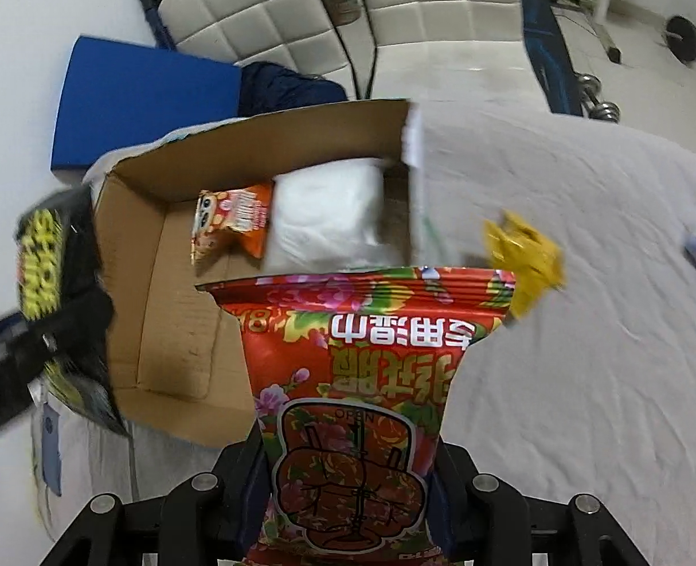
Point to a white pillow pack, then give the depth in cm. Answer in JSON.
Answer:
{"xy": [329, 215], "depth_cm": 27.3}

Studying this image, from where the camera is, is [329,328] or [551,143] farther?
[551,143]

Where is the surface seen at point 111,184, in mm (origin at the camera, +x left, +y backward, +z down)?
(268, -330, -121)

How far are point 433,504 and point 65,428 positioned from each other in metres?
0.569

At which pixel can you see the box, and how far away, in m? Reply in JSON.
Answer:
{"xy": [175, 324], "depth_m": 0.366}

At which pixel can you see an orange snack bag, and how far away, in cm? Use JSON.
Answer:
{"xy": [232, 221], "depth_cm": 32.2}

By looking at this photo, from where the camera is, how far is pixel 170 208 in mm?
413

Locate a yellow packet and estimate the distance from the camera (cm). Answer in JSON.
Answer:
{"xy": [524, 261], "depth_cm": 24.0}

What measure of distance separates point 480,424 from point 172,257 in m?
0.379

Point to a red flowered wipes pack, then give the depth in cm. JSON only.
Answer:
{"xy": [358, 405], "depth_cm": 8.0}

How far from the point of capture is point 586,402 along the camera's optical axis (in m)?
0.236

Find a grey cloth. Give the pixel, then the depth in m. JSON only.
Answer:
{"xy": [605, 365], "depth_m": 0.240}

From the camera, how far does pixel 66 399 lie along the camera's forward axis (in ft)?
0.406

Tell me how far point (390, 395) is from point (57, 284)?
0.136 meters

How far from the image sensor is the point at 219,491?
0.221 ft

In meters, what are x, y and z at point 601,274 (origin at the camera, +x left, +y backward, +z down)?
(-0.228, -0.259, -0.014)

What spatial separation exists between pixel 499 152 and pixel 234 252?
291 mm

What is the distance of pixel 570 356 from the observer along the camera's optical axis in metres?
0.251

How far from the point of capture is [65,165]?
18.59 inches

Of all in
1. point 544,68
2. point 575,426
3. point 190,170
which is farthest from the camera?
point 544,68

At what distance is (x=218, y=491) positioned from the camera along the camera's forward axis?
0.221ft

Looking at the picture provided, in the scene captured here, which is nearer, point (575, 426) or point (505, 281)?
point (505, 281)

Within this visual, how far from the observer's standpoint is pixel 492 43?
72.2cm
